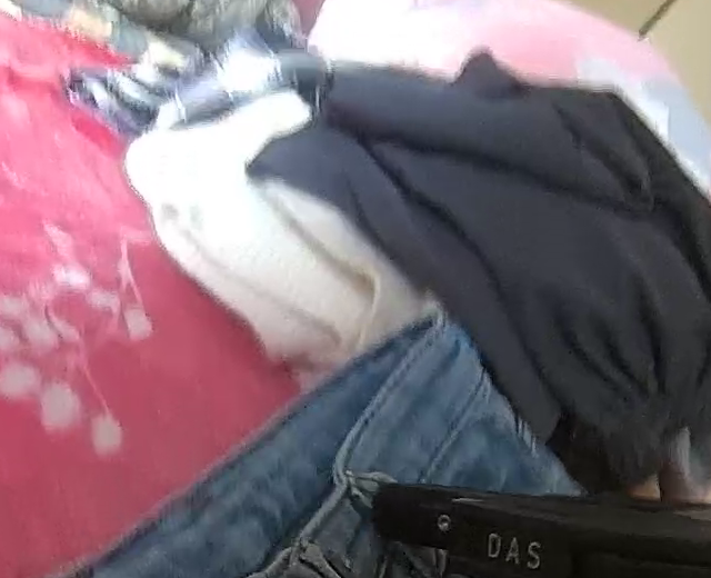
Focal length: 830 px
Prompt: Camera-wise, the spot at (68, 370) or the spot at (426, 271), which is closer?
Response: The spot at (68, 370).

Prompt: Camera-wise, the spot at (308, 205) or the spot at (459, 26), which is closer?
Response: The spot at (308, 205).

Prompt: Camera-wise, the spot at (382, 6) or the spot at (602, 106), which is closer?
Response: The spot at (602, 106).

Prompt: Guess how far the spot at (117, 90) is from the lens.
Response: 21.3 in.

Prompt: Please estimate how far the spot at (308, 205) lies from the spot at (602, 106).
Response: 8.9 in.

